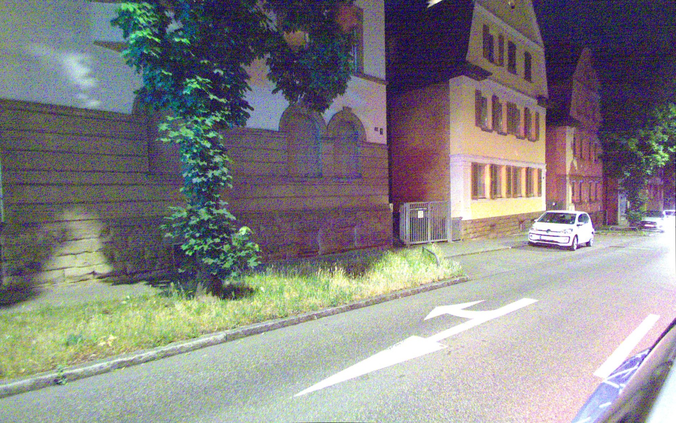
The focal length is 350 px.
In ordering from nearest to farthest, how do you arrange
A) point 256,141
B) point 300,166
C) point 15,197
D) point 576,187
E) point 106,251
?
point 15,197 → point 106,251 → point 256,141 → point 300,166 → point 576,187

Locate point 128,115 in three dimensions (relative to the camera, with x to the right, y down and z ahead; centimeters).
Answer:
(-389, -167, 664)

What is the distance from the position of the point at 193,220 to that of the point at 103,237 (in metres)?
2.87

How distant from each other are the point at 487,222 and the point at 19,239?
51.6 ft

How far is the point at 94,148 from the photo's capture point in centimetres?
629

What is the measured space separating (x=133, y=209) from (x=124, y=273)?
3.83ft

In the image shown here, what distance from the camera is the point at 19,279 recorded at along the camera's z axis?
562 cm

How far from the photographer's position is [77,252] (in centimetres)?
611

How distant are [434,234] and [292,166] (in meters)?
6.72

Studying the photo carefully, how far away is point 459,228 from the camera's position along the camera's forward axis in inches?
577

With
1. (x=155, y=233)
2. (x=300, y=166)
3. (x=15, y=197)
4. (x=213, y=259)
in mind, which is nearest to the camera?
(x=213, y=259)

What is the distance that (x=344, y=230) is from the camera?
33.9 ft

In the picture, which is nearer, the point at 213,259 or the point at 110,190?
the point at 213,259

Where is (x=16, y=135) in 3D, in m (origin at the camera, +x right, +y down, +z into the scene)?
(-5.10, -1.11, 5.61)

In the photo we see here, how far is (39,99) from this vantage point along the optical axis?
230 inches

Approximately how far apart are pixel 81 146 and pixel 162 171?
4.66ft

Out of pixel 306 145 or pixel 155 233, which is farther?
pixel 306 145

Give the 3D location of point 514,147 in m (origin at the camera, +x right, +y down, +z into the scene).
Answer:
(9.13, -2.90, 17.64)

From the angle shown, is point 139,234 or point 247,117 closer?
point 247,117

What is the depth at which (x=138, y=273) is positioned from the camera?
679 centimetres

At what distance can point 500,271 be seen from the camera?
8.44 m

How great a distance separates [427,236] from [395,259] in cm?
561

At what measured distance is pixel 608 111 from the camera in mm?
22803
